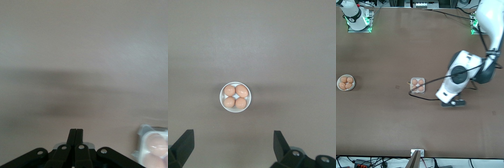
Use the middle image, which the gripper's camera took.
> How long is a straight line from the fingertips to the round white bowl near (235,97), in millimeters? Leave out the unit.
386
